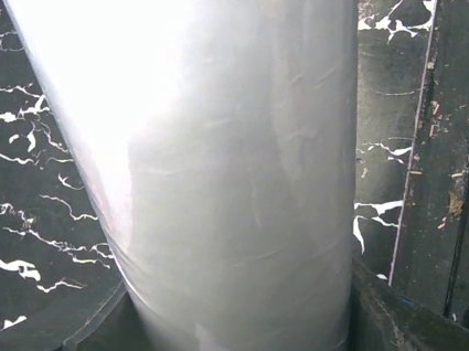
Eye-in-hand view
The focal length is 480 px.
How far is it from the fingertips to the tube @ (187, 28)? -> ~0.10 metres
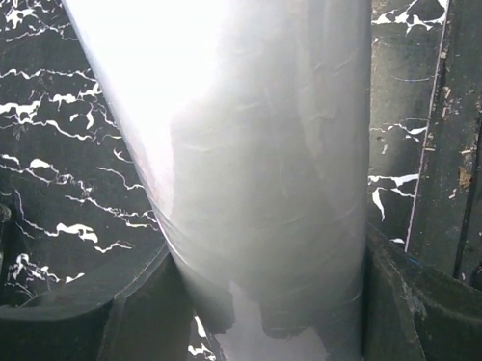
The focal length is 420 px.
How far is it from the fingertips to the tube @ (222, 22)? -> ~0.09 metres
